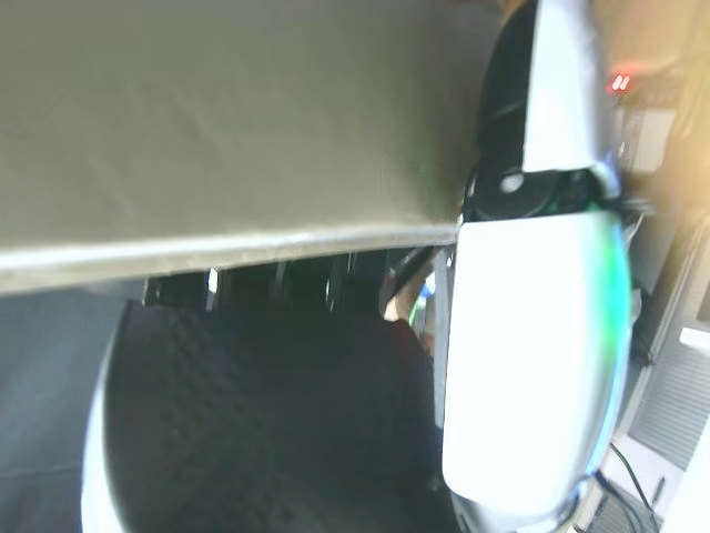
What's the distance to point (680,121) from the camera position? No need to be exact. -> Looking through the camera, point (680,121) is about 52 cm away.
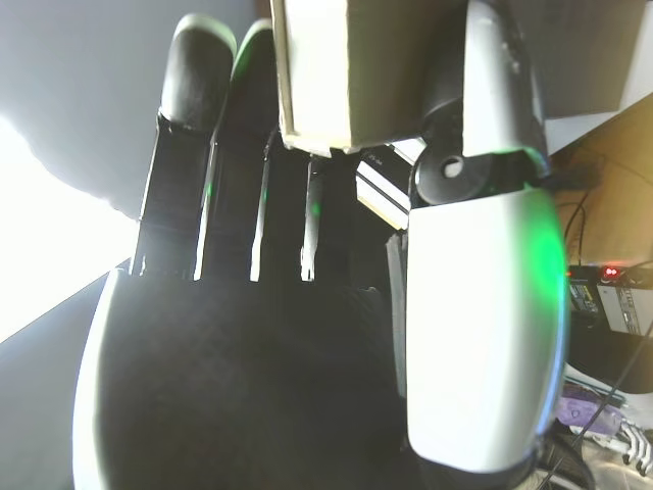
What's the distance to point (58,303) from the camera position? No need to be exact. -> Looking through the camera, point (58,303) is about 48 cm away.
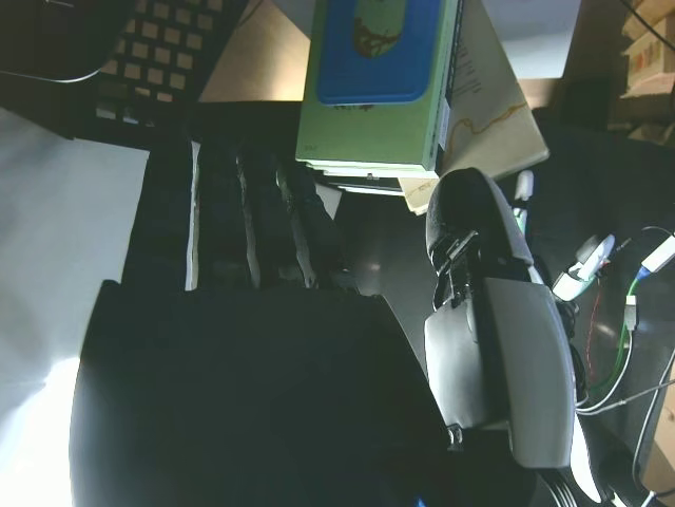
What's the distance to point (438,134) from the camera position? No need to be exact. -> Looking through the camera, point (438,134) is about 49 cm away.
